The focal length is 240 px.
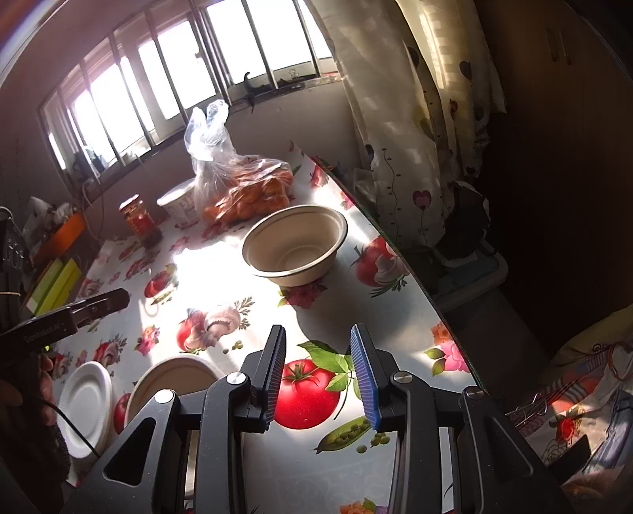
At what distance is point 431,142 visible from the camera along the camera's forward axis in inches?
15.37

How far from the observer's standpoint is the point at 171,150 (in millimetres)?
598

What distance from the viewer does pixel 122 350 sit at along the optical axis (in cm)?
28.9

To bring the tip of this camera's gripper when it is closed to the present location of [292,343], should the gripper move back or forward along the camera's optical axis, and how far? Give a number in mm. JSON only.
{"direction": "forward", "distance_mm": 106}

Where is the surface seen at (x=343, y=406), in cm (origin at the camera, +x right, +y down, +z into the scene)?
(2.3, 11.4, 17.7)

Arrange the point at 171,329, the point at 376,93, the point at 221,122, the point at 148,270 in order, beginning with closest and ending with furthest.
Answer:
1. the point at 171,329
2. the point at 221,122
3. the point at 376,93
4. the point at 148,270

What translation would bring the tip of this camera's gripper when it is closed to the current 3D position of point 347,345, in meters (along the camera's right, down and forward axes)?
(0.028, 0.036, 0.091)

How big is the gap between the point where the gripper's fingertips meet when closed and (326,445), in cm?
10.7

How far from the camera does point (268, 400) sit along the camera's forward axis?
7.3cm

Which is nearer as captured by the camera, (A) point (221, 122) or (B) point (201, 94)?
(A) point (221, 122)

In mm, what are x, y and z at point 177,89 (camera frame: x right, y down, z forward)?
(-420, -545, 496)

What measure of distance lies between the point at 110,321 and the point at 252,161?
1.488 ft

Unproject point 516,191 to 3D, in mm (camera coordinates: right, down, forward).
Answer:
(680, -262, 585)

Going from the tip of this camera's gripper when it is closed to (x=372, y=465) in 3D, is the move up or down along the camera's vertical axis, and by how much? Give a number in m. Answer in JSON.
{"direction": "down", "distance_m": 0.110}

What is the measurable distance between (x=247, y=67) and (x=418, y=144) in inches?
23.53

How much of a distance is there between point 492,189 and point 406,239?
52.9cm

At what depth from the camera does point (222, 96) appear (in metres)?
0.550

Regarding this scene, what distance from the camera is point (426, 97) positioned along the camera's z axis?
0.371 m

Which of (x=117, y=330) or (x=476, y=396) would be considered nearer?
(x=476, y=396)

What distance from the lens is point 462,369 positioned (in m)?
0.165

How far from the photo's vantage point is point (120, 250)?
0.612 m

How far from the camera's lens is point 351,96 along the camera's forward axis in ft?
1.374

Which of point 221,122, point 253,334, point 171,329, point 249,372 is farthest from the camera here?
point 221,122

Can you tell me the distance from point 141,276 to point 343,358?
47.4 centimetres

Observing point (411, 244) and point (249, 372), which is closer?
point (249, 372)

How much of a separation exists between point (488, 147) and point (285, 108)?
701mm

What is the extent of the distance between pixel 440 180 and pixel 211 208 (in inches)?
18.69
